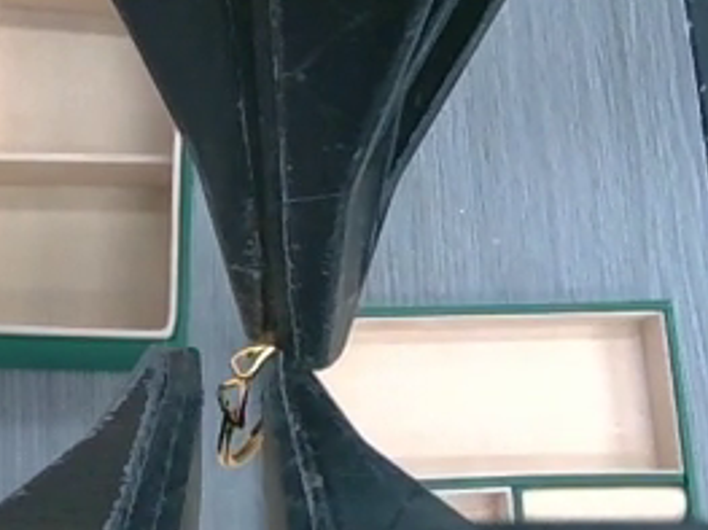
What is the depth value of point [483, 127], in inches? Looks like 17.8in.
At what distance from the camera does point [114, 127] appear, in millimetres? Depth: 424mm.
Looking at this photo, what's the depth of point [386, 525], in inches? Approximately 3.4in.
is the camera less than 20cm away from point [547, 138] No
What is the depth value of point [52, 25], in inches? About 16.9in from the camera.
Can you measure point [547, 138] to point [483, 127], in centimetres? About 2.8cm apart.
